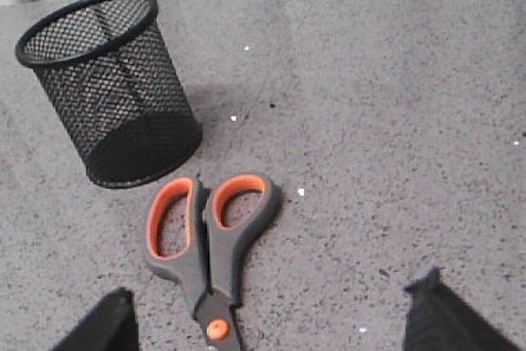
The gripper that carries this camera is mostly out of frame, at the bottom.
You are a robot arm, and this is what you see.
- How much more forward travel do the fingers need to be level with the scissors at <217, 297>?
- 184 millimetres
- left or right for the scissors at <217, 297>
- Left
- How far must I translate sideways so my jaws align with the bin at <111, 88>?
- 93 millimetres left
- Would the gripper still be short of the bin at <111, 88> after advancing 600 millimetres in the direction it points? Reply YES or NO.
- NO
